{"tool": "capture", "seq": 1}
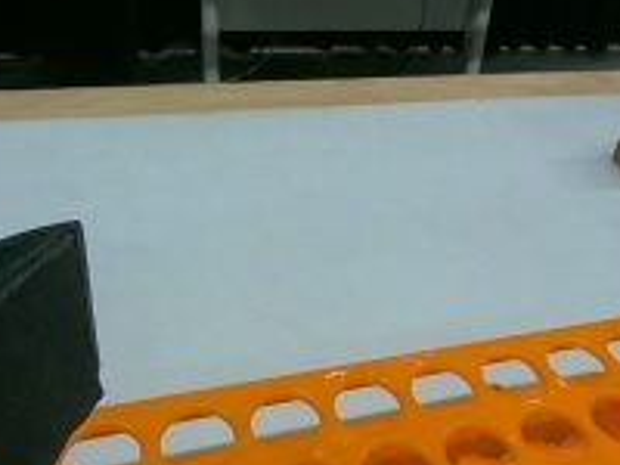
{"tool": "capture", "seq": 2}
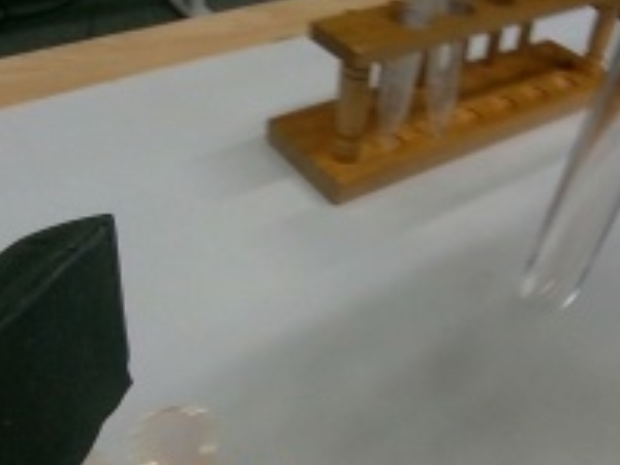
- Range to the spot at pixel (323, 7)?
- 57.7 cm
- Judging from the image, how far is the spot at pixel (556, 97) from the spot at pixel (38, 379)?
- 40.1 cm
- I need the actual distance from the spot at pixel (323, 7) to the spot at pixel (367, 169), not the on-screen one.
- 28.3 cm
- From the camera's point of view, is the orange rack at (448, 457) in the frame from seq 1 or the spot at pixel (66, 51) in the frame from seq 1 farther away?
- The spot at pixel (66, 51) in the frame from seq 1
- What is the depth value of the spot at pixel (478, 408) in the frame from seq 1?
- 18.2 cm
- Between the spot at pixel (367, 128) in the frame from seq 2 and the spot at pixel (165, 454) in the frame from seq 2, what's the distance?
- 26.6 cm
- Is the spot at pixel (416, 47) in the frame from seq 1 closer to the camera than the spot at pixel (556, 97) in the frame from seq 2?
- No
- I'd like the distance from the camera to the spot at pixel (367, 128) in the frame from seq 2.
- 36.8 cm
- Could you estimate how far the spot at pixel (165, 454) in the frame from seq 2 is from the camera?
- 12.8 cm
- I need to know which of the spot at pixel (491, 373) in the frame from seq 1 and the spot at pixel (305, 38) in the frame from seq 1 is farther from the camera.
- The spot at pixel (305, 38) in the frame from seq 1
